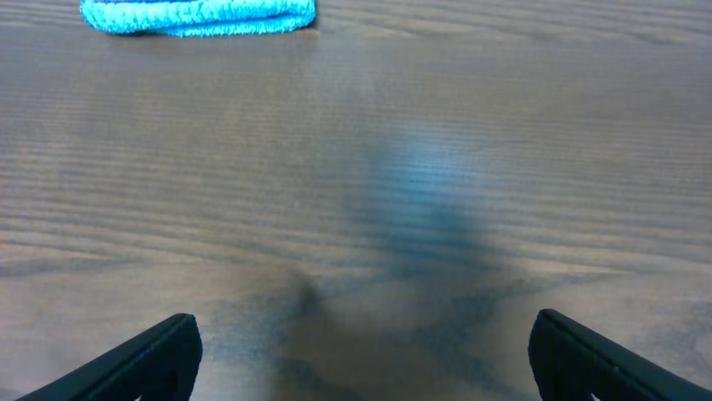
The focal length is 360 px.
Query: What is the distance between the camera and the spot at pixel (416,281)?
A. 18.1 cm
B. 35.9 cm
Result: A.
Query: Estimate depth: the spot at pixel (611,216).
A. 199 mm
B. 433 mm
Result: A.
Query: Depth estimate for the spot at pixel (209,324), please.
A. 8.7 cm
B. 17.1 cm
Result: B.
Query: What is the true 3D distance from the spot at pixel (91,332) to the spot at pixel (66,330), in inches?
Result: 0.5 in
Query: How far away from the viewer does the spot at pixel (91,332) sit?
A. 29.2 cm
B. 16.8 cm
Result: B.
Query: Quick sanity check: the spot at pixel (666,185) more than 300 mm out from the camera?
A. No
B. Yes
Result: A.
